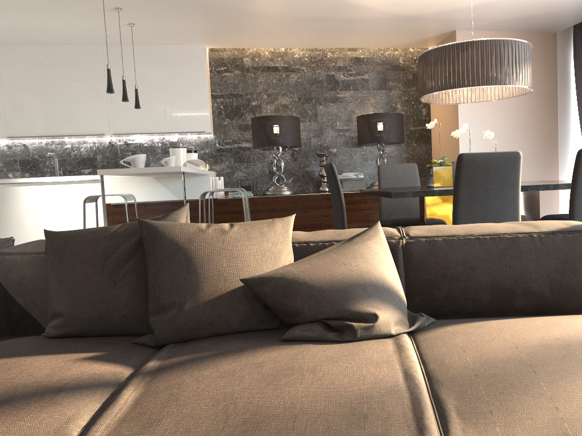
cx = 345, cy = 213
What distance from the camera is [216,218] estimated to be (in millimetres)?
5724

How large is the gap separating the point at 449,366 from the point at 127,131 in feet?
18.5

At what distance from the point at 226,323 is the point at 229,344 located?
0.11 meters

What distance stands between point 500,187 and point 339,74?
427 centimetres

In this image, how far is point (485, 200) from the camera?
273cm

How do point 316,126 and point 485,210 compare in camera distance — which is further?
point 316,126

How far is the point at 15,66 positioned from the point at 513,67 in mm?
5378

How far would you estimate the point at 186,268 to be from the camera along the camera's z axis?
4.67ft

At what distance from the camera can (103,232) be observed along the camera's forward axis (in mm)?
1578

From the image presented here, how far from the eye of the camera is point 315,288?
135 cm

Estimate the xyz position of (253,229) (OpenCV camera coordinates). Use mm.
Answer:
(-289, 50, 1560)

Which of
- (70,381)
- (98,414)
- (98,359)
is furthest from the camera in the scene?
(98,359)

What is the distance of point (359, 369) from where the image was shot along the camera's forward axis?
3.62 ft

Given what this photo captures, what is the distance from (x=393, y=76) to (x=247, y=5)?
8.30ft

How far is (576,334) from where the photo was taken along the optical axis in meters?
1.26

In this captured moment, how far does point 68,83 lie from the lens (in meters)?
5.71

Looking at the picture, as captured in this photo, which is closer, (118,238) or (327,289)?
(327,289)

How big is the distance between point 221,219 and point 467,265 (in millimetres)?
4505

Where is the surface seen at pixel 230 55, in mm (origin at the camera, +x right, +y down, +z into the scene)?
(-1456, -1985, 6310)

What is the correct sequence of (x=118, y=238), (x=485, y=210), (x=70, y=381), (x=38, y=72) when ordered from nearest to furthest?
(x=70, y=381)
(x=118, y=238)
(x=485, y=210)
(x=38, y=72)

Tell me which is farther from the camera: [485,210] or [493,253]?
[485,210]

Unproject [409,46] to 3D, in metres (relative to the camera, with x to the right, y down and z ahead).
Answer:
(0.82, -2.14, 6.41)

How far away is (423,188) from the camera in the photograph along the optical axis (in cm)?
356
